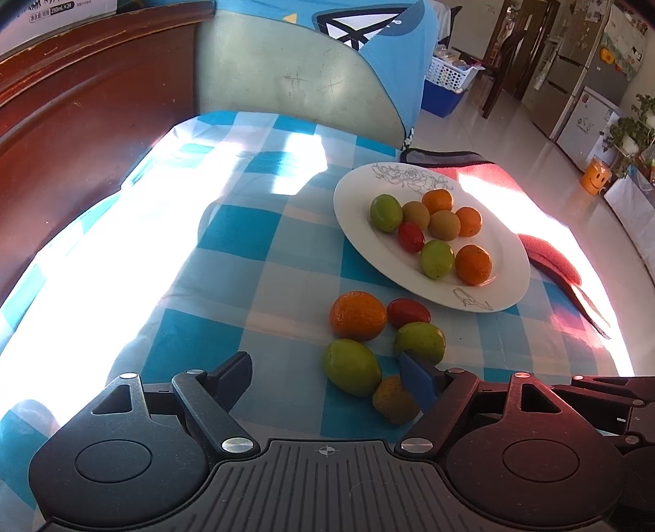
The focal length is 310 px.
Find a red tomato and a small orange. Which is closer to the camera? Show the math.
Red tomato: pixel (410, 235), depth ≈ 24.1 cm
Small orange: pixel (358, 316), depth ≈ 17.7 cm
Comparison: 17.7 < 24.1
Closer: small orange
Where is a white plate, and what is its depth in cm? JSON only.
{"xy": [405, 181], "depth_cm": 31.7}
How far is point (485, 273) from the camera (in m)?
0.225
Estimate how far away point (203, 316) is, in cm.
18.5
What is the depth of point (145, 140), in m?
0.279
